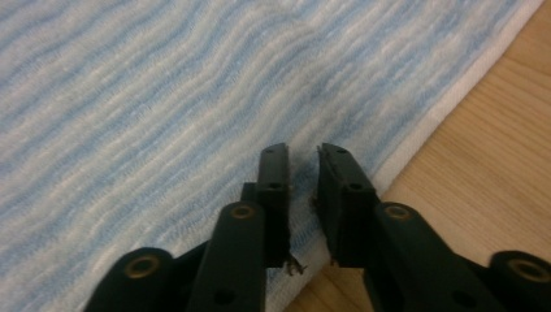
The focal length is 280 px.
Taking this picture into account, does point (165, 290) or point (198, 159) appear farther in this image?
point (198, 159)

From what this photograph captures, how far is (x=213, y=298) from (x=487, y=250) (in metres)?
0.108

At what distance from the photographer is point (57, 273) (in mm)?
100

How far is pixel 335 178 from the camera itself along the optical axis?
80 mm

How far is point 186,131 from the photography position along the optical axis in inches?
5.09

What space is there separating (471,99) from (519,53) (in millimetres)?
37

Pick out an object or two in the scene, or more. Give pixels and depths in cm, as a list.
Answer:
- hem [447,98]: 12.6 cm

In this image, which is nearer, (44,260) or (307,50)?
(44,260)

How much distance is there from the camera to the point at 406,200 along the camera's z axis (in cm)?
11.2

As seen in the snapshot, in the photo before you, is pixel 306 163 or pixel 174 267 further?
pixel 306 163

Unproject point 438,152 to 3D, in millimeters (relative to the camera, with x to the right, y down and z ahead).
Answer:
(69, -1, 118)

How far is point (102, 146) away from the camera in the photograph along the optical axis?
0.133 meters

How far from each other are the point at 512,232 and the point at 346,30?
111 millimetres

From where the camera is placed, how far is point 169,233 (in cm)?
10.2

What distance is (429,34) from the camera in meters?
0.139

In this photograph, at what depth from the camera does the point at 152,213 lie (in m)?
0.109

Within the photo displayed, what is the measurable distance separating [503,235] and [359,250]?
72 mm

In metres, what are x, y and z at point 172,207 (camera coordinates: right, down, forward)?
(-0.040, 0.020, 0.109)
